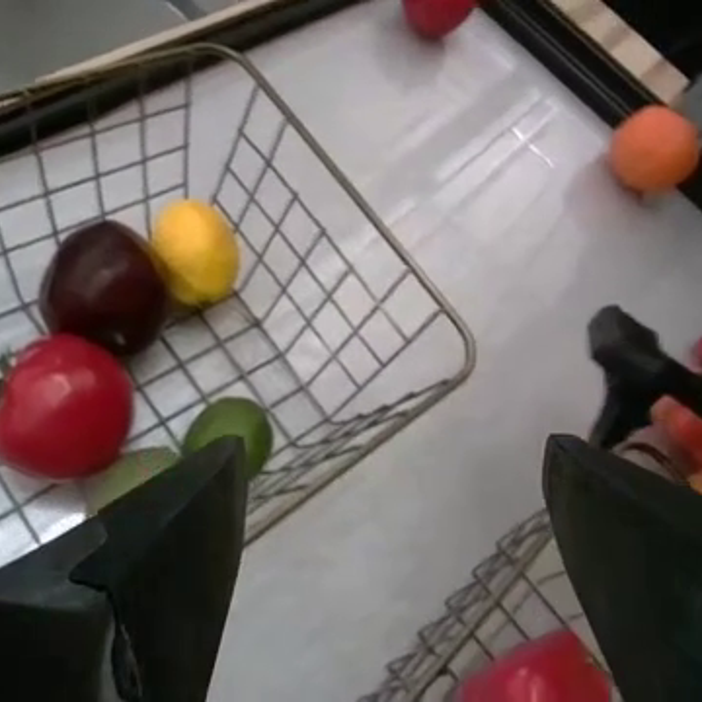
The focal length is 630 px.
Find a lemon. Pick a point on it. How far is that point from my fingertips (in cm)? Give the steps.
Where the fingertips would meet: pixel (396, 467), depth ≈ 11.0 cm
Lemon: pixel (195, 250), depth ≈ 36.5 cm
Ahead = object depth - fingertip depth = 36.5 - 11.0 = 25.5 cm
Right of the fingertips ≈ -9.2 cm
Down from the fingertips ≈ -8.1 cm
Distance = √(ahead² + right² + down²) = √(25.5² + (-9.2)² + (-8.1)²) = 28.3 cm
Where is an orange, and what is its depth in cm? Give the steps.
Pixel: (656, 147)
Edge pixels: (623, 121), (682, 180)
Size in the image = √((682 - 623)² + (180 - 121)²) = 83 px
Real size ≈ 7.7 cm
Depth = focal length × real size / size in the image = 630 × 7.7 / 83 = 58.4 cm
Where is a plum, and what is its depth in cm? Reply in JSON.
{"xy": [104, 283], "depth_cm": 32.0}
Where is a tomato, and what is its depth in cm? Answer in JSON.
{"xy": [63, 404], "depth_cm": 28.4}
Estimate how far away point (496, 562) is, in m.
0.397
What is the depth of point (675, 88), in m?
0.724
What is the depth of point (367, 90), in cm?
55.1
